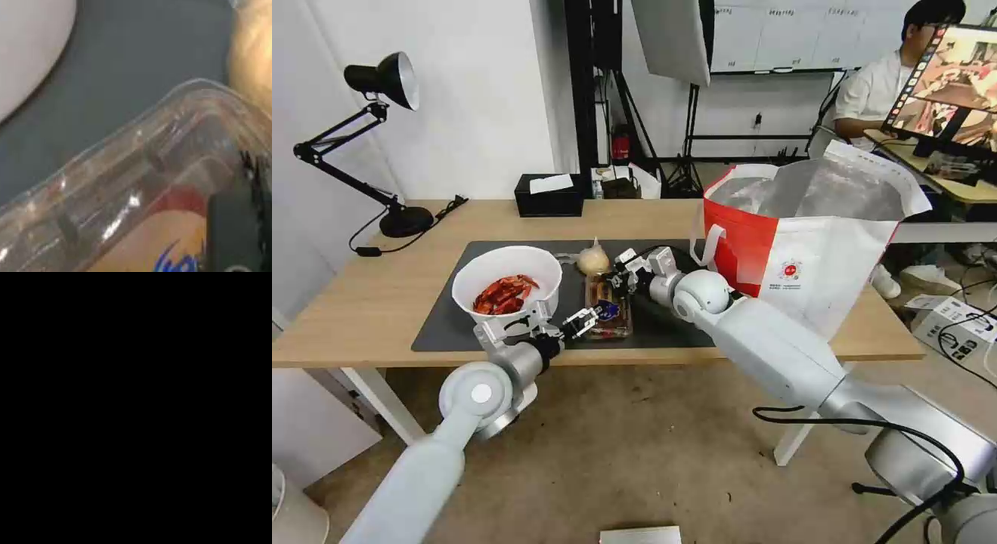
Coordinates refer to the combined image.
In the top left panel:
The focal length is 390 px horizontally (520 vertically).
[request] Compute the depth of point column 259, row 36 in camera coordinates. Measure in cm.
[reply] 16.1 centimeters
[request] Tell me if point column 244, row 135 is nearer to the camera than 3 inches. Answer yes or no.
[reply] no
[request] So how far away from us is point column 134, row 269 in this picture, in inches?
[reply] 5.1 inches
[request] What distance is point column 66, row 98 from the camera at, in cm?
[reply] 20.8 centimeters
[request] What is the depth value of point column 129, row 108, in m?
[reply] 0.200 meters
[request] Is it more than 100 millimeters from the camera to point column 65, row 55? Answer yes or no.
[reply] yes
